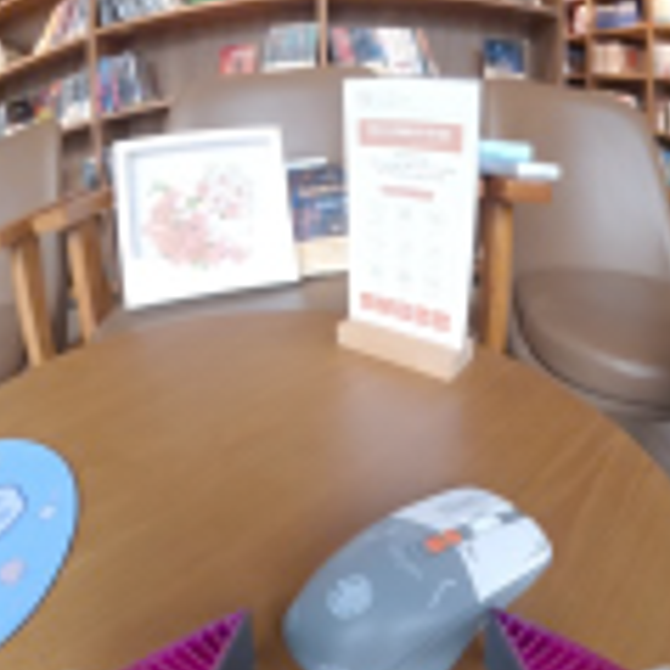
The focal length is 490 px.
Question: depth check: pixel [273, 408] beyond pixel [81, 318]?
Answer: No

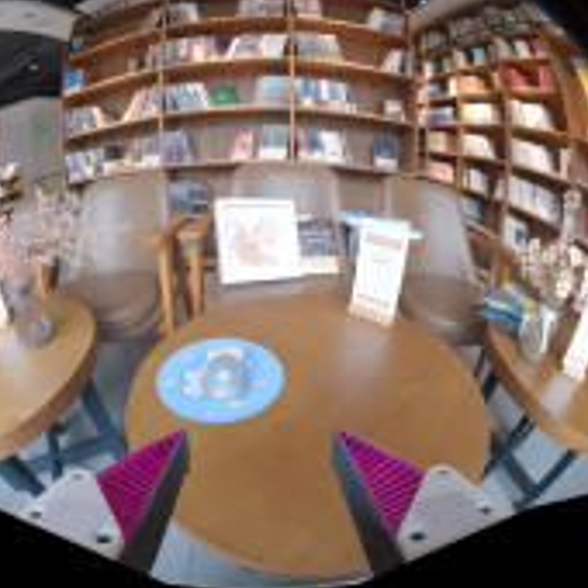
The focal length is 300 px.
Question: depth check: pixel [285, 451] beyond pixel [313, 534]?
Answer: Yes

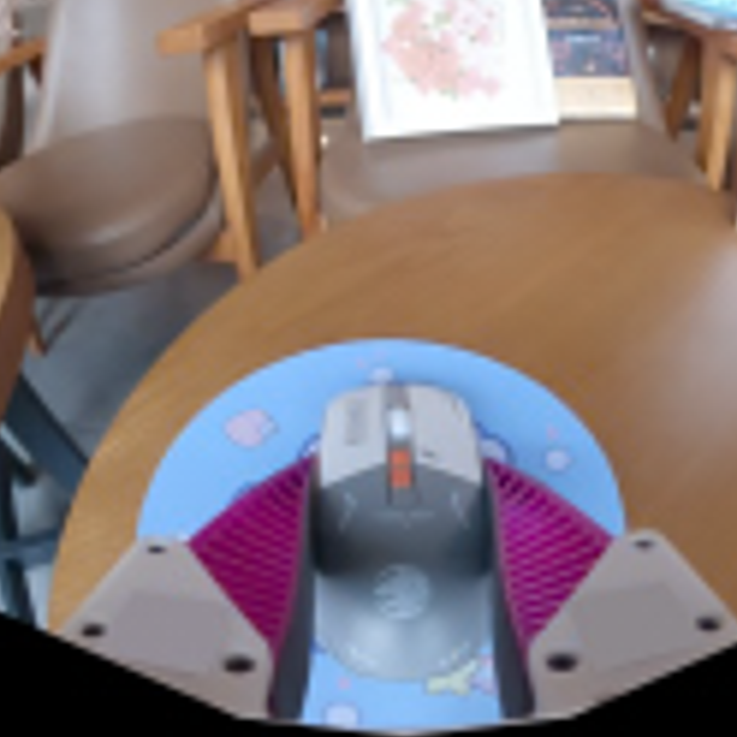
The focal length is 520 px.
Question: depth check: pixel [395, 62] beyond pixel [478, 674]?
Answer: Yes

